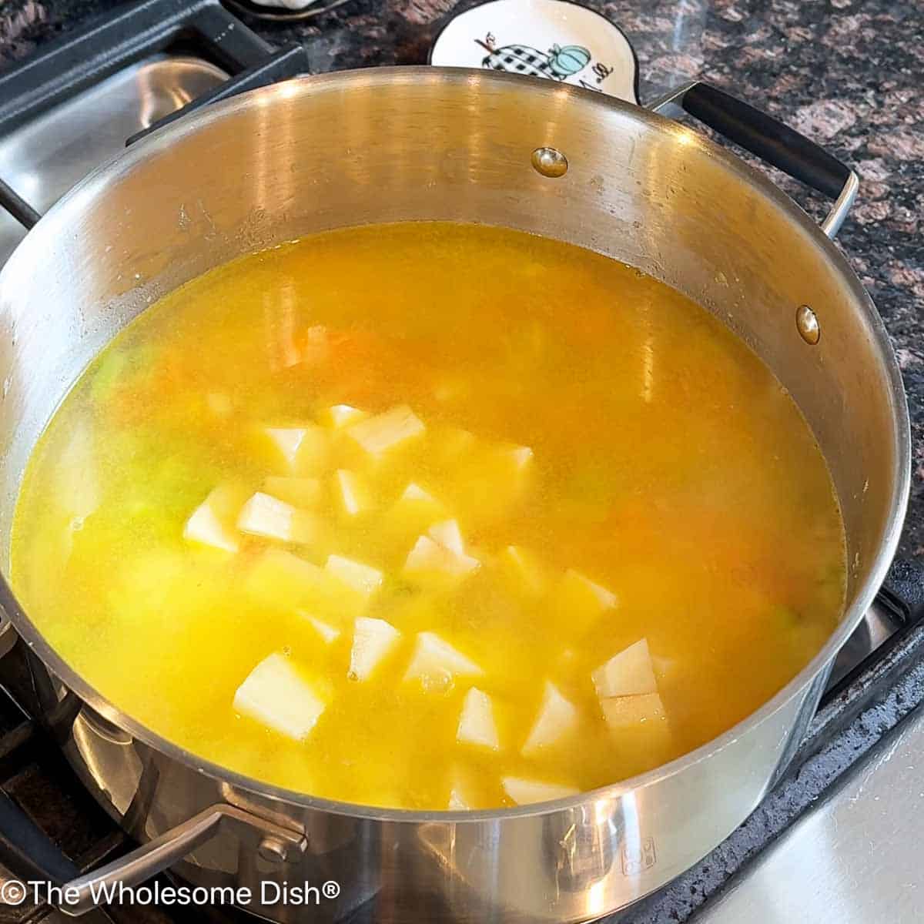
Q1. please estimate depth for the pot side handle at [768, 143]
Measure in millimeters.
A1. 698mm

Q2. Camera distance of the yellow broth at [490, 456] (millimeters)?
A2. 701mm

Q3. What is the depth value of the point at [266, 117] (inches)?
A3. 27.7in

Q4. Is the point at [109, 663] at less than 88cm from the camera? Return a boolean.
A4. true

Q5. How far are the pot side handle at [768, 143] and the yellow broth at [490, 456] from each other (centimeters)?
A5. 15.5cm

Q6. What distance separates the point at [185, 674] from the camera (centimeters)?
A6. 63.1cm

